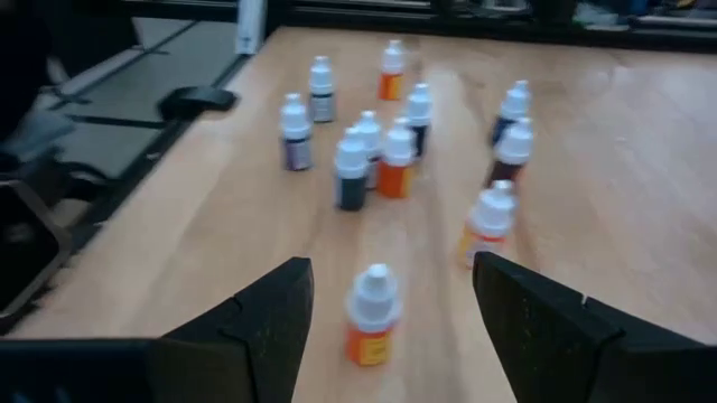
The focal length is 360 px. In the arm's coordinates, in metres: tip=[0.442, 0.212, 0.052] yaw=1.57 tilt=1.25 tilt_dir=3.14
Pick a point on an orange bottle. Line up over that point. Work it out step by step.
Orange bottle: pixel (370, 314)
Where the gripper would land: (391, 313)
Error right in the picture ≈ -0.007 m
Error up in the picture ≈ 0.000 m
Picture right, in the arm's axes = (cos(yaw), sin(yaw)) = (cos(1.57), sin(1.57)) = (0.001, 1.000)
Picture up, in the arm's axes = (-sin(yaw), cos(yaw)) = (-1.000, 0.001)
Move = error right × picture right + error up × picture up = -0.007 × (0.001, 1.000) + 0.000 × (-1.000, 0.001) = (0.000, -0.007) m
New position = tip + move = (0.442, 0.212) + (0.000, -0.007) = (0.442, 0.205) m
Distance to move = √(0.000² + (-0.007)²) = 0.007 m
Lined up already (within 0.02 m)? 0.007 < 0.02, so yes
